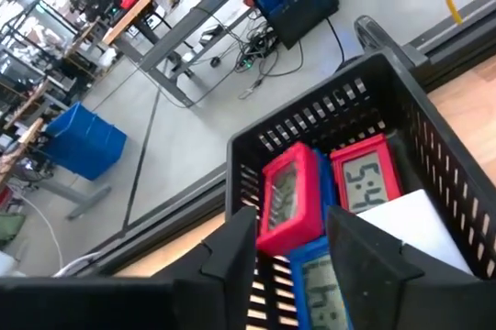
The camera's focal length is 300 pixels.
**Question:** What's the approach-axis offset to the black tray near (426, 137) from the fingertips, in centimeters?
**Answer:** 4.3 centimeters

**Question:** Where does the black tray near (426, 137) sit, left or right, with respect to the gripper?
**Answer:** right

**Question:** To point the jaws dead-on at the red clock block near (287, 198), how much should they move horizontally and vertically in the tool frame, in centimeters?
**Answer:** right 0.4 centimeters / down 2.0 centimeters

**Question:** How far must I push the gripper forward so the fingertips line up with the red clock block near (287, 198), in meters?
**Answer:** 0.056 meters

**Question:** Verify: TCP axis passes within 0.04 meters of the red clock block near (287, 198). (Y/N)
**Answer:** Y

